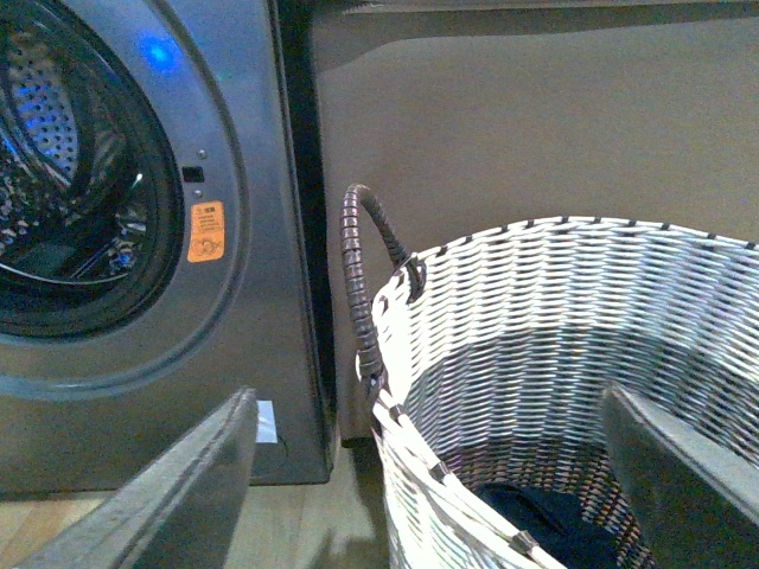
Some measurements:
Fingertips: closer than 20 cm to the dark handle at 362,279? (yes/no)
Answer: Yes
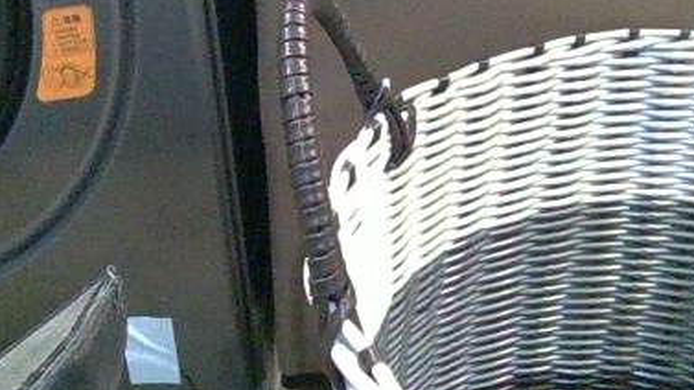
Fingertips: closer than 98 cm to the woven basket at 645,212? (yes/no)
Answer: Yes
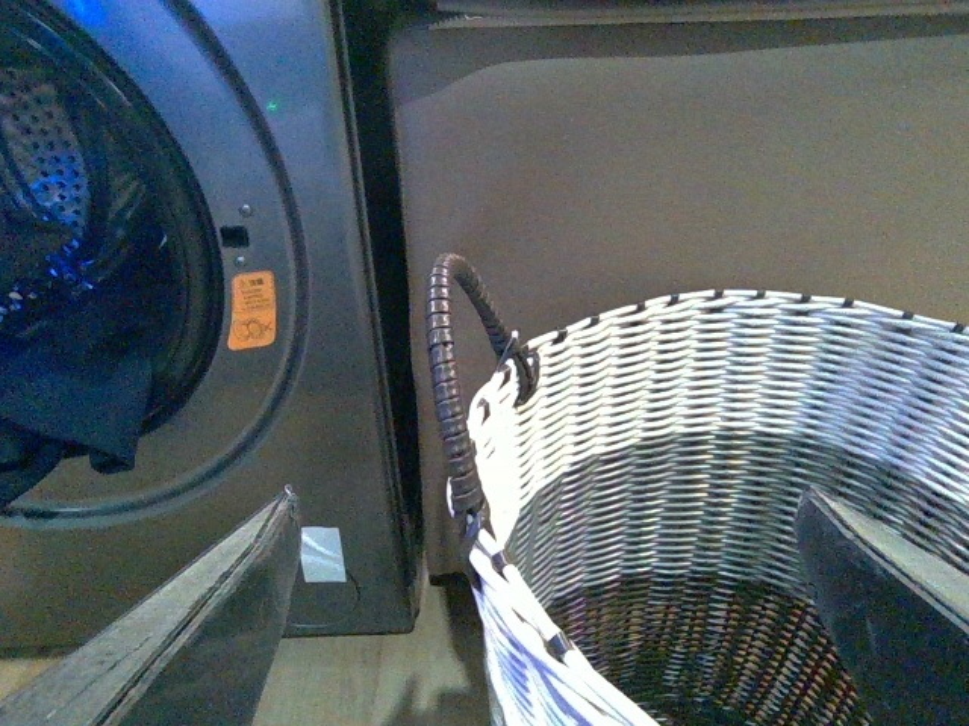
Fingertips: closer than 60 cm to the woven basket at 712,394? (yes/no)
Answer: Yes
